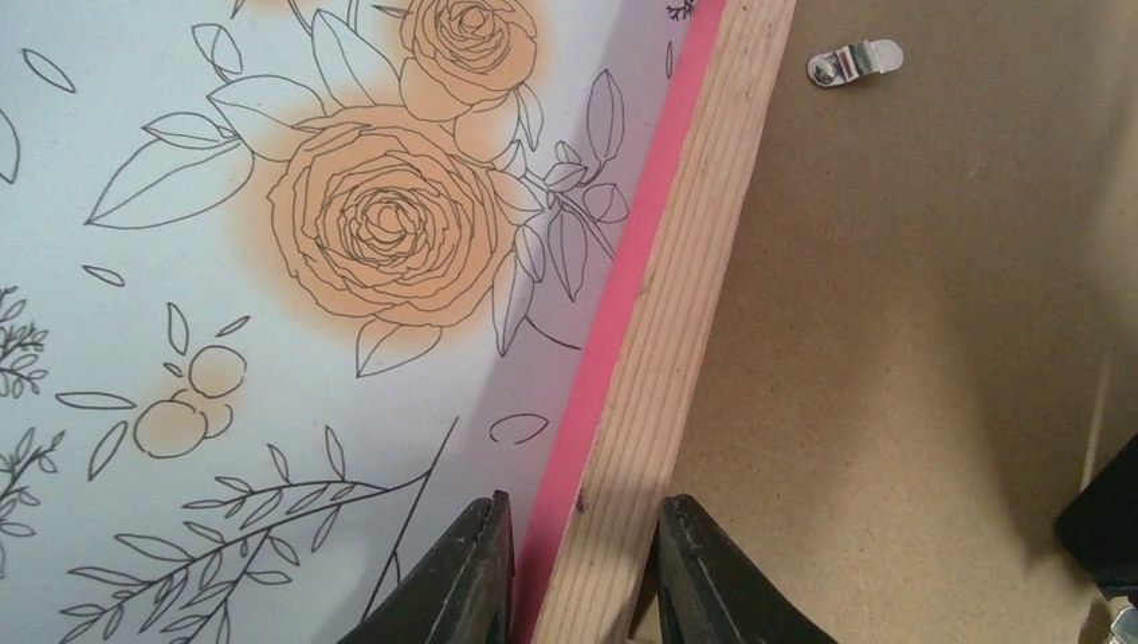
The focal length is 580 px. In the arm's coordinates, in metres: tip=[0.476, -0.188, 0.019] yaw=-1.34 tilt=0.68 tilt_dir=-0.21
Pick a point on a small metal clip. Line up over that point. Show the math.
Small metal clip: at (835, 67)
Spot straight below the gripper: (582, 530)
Error right in the picture ≈ 0.062 m
Error up in the picture ≈ 0.094 m
Picture right, in the arm's axes = (cos(yaw), sin(yaw)) = (cos(-1.34), sin(-1.34)) = (0.229, -0.973)
Picture up, in the arm's axes = (-sin(yaw), cos(yaw)) = (0.973, 0.229)
Move = error right × picture right + error up × picture up = 0.062 × (0.229, -0.973) + 0.094 × (0.973, 0.229) = (0.106, -0.039) m
Target = tip + move = (0.476, -0.188) + (0.106, -0.039) = (0.582, -0.227) m
Distance to move = √(0.106² + (-0.039)²) = 0.113 m
Lined up before moving (within 0.02 m)? 0.113 ≥ 0.02, so no
